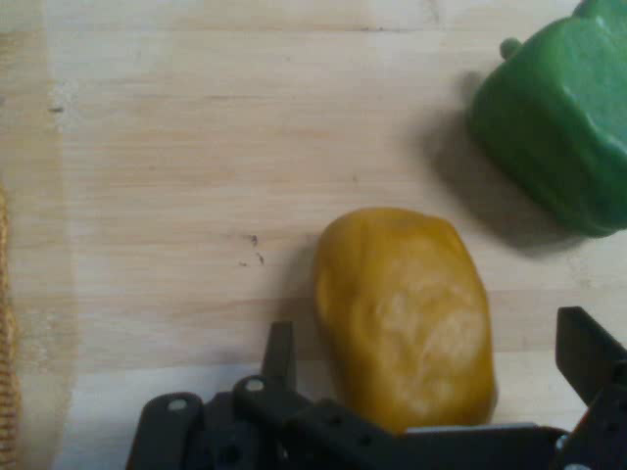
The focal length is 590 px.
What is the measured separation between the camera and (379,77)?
258 mm

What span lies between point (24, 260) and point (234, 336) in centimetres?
8.2

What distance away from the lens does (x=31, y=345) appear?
0.213m

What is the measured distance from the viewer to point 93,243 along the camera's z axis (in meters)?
0.227

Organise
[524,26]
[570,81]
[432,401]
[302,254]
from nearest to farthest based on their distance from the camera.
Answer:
[432,401] < [570,81] < [302,254] < [524,26]

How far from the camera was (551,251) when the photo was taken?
24.1 cm

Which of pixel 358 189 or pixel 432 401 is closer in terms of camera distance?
pixel 432 401

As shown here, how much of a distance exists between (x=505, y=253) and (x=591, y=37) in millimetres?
85

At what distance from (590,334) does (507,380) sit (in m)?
0.081

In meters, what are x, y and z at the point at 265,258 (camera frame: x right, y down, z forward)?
(-0.019, 0.010, 0.232)

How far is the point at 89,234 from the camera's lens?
0.228 meters

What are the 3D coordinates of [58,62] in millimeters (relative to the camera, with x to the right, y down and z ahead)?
(-106, -71, 247)

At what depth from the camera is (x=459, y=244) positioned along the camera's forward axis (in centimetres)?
19.4

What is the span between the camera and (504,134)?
0.228 meters

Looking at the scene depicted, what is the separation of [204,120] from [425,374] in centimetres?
14.0

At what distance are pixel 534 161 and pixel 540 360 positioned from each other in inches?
3.01

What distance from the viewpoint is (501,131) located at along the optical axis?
22.9 centimetres

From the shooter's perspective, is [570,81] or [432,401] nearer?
[432,401]

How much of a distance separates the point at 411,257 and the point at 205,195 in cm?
9.5

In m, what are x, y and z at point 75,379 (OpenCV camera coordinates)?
(-0.084, 0.052, 0.212)

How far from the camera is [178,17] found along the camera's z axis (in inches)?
10.11

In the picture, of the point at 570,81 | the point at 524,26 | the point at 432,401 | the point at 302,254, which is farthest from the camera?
the point at 524,26

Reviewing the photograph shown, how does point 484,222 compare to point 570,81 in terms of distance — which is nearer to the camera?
point 570,81
